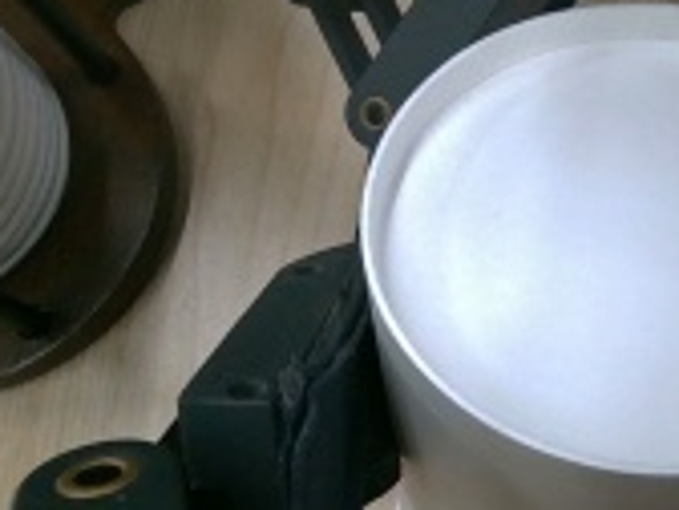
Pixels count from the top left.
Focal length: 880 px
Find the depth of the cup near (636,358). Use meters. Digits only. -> 0.068
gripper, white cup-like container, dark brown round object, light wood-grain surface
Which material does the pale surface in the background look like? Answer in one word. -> Wood
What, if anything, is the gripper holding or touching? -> The gripper appears to be touching the side of a round white container that looks like a cup.
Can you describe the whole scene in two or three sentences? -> A round, white, cup-like container sits against the dark jaws of a gripper, above a light wood-grain surface. At the left edge is part of a dark brown round object with a ribbed, whitish-grey part in its middle.
